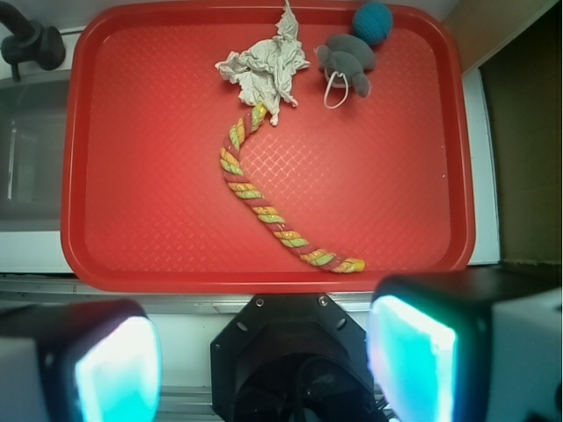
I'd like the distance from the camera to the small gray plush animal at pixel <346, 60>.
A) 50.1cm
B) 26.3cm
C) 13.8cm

B)

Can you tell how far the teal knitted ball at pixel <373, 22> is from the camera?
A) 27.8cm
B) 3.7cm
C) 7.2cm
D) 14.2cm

A)

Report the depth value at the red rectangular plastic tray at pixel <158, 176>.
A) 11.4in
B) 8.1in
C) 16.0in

A)

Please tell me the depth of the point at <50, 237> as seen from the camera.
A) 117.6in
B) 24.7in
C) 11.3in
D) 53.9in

C)

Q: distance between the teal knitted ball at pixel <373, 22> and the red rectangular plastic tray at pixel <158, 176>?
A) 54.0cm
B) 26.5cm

B)

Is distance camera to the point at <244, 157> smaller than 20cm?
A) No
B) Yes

A)

